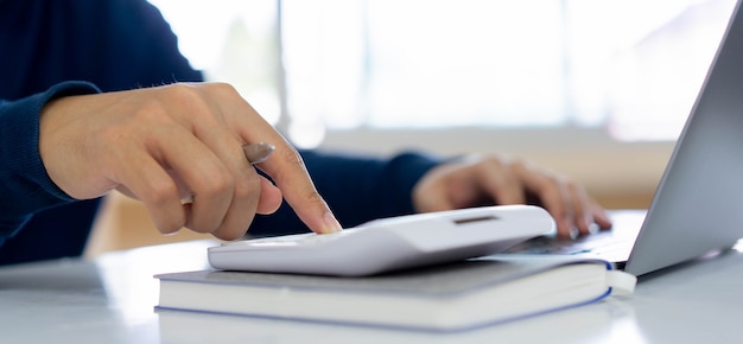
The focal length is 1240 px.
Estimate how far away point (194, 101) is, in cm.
65.8
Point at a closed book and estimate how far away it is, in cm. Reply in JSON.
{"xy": [401, 294], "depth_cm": 50.5}
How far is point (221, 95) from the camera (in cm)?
68.9
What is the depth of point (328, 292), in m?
0.53
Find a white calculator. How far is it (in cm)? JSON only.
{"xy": [389, 243], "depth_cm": 51.9}
